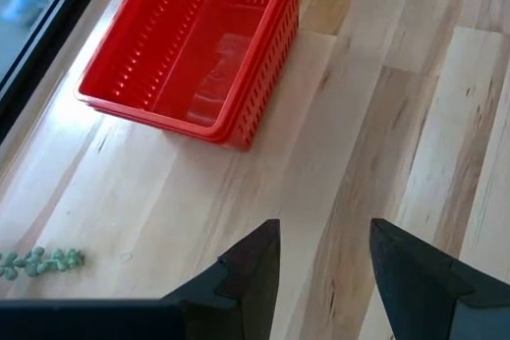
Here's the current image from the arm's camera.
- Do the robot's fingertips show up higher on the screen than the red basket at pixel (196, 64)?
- No.
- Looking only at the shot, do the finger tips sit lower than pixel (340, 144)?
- Yes.
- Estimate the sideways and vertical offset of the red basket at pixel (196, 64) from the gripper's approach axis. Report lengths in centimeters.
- Left: 10.0 centimeters, up: 5.6 centimeters.
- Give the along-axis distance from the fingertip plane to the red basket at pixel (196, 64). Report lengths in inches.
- 7.6 inches.
